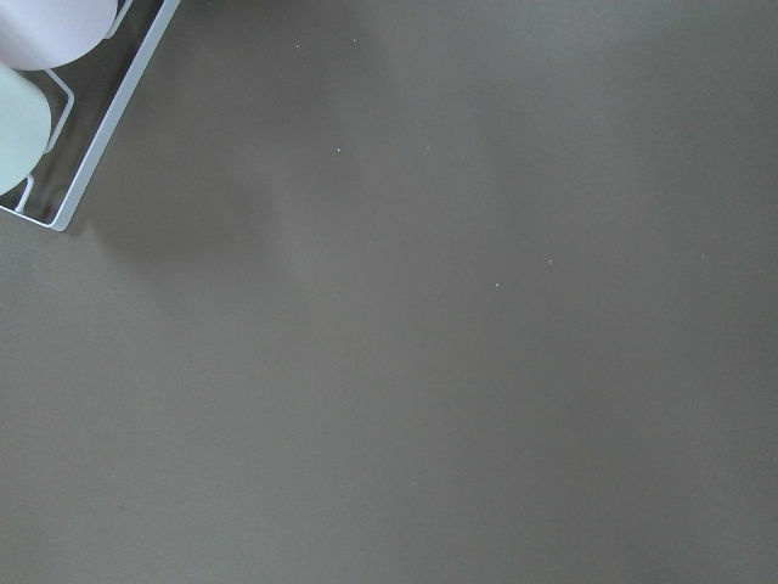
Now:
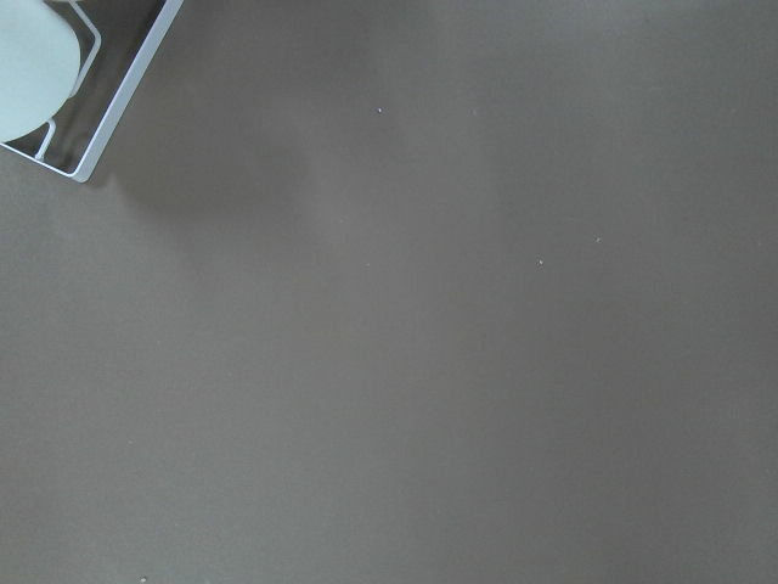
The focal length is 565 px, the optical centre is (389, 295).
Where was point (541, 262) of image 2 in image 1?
[499, 284]
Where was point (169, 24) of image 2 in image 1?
[138, 80]
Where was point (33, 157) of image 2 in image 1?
[13, 210]
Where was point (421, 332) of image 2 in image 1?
[387, 357]
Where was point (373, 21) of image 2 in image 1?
[329, 67]
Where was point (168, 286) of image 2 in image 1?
[145, 325]
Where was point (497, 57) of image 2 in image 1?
[447, 95]
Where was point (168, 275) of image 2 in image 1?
[145, 315]
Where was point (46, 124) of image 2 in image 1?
[25, 180]
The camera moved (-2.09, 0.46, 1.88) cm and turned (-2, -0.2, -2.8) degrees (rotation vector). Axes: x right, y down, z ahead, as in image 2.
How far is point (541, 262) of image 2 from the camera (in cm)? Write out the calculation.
Same point in image 1: (499, 284)
Lens distortion: small
Without the rotation = (499, 284) rotated by (2, 0.2, 2.8) degrees = (502, 270)
Parallax in x = 502 - 541 = -39 px
Pixels from centre = 502 - 389 = 113 px
Depth = (focal length * move right - pixels from centre * move ahead) / parallax = (565 * (-2.09) - 113 * 1.88) / (-39) = (-1180.85 - 212.44) / (-39) = -1393.29 / (-39) = 35.7 cm
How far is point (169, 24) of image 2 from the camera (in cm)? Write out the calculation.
Same point in image 1: (138, 80)
Lens distortion: small
Without the rotation = (138, 80) rotated by (2, 0.2, 2.8) degrees = (148, 45)
Parallax in x = 148 - 169 = -21 px
Pixels from centre = 148 - 389 = -241 px
Depth = (focal length * move right - pixels from centre * move ahead) / parallax = (565 * (-2.09) - (-241) * 1.88) / (-21) = (-1180.85 - (-453.08)) / (-21) = -727.77 / (-21) = 34.7 cm
